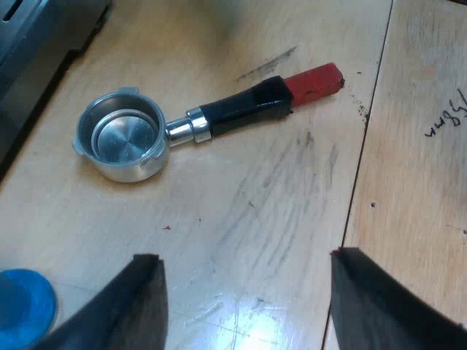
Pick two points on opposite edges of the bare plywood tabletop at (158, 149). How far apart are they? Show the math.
Actual size ≈ 24.4 cm
Edge pixels: (37, 125), (350, 189)
Apparent size = √((350 − 37)² + (189 − 125)²) = 319 px
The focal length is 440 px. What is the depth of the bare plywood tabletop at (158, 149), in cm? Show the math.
Depth = focal length × actual size / apparent size = 440 × 24.4 / 319 = 33.7 cm
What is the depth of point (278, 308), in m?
0.293
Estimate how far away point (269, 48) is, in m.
0.394
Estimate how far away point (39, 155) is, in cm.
33.0
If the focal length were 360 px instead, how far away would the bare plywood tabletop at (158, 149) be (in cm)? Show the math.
Depth = focal length × actual size / apparent size = 360 × 24.4 / 319 = 27.5 cm
